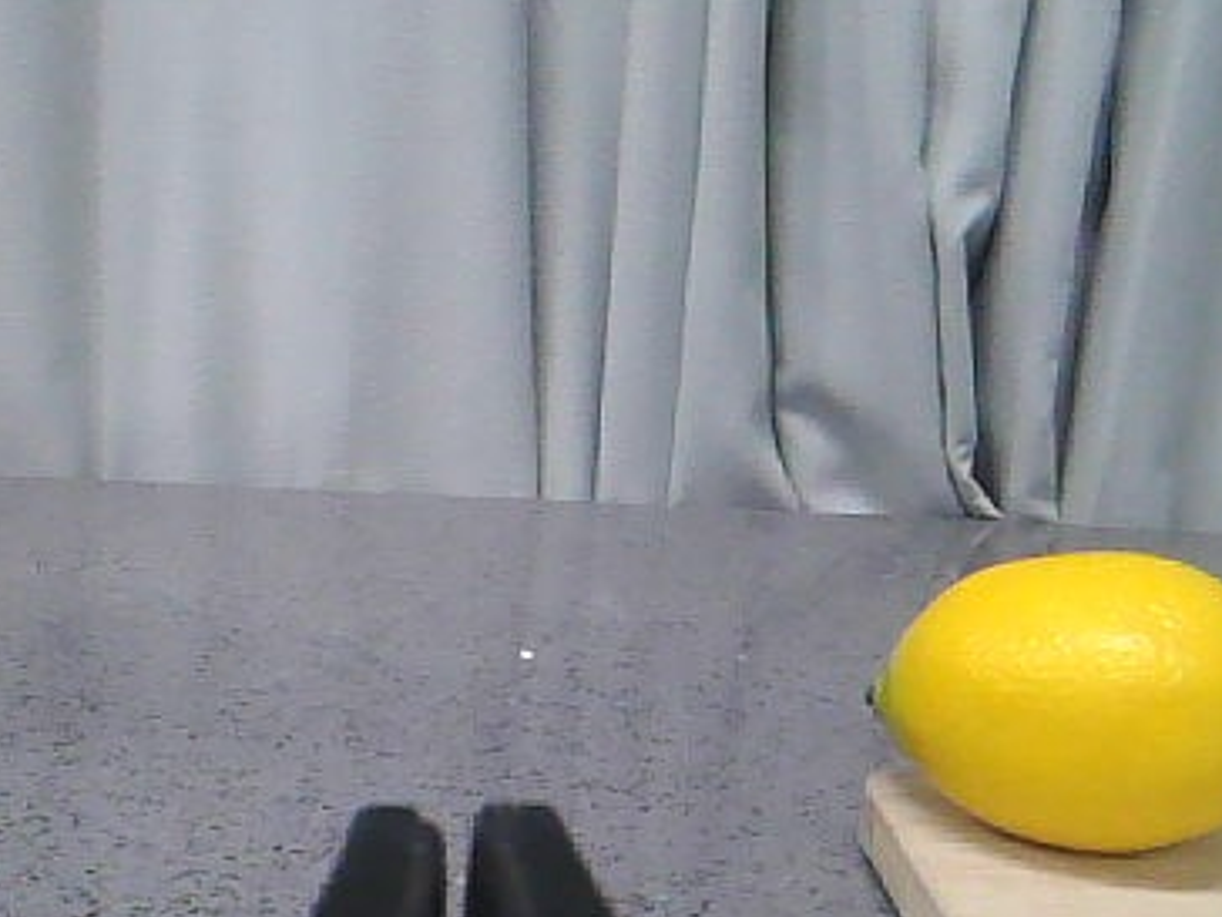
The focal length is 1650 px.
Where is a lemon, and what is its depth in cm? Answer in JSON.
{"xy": [1102, 703], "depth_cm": 34.9}
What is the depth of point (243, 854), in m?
0.39
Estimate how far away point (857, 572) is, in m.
0.65
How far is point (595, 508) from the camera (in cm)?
72.1
